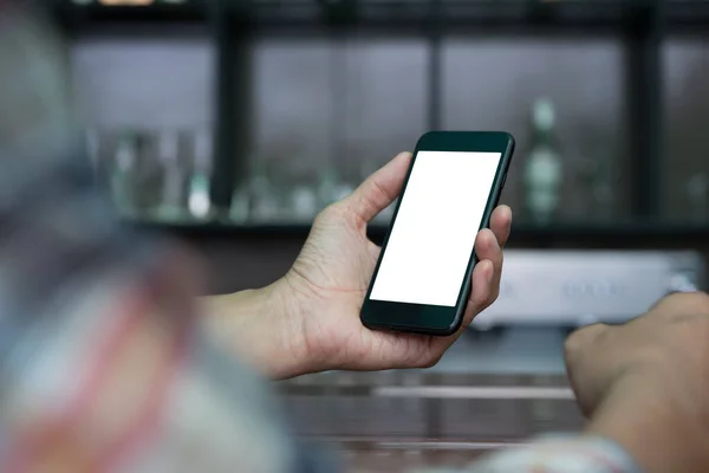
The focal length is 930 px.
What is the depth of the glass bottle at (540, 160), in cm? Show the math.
Edge pixels: (542, 97), (542, 224)
True span ≈ 33.7 cm
Apparent span = 224 - 97 = 127 px
Depth = focal length * true span / apparent span = 930 * 33.7 / 127 = 246.8 cm
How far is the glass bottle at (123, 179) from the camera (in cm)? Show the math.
Edge pixels: (125, 132), (121, 213)
True span ≈ 21.2 cm
Apparent span = sqrt((125 - 121)^2 + (213 - 132)^2) = 81 px
Depth = focal length * true span / apparent span = 930 * 21.2 / 81 = 243.4 cm
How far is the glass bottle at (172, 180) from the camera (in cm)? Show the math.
Edge pixels: (174, 130), (170, 220)
True span ≈ 23.9 cm
Apparent span = sqrt((174 - 170)^2 + (220 - 130)^2) = 90 px
Depth = focal length * true span / apparent span = 930 * 23.9 / 90 = 247.0 cm
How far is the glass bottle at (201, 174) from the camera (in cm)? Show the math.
Edge pixels: (201, 128), (198, 219)
True span ≈ 24.0 cm
Apparent span = sqrt((201 - 198)^2 + (219 - 128)^2) = 91 px
Depth = focal length * true span / apparent span = 930 * 24.0 / 91 = 245.3 cm
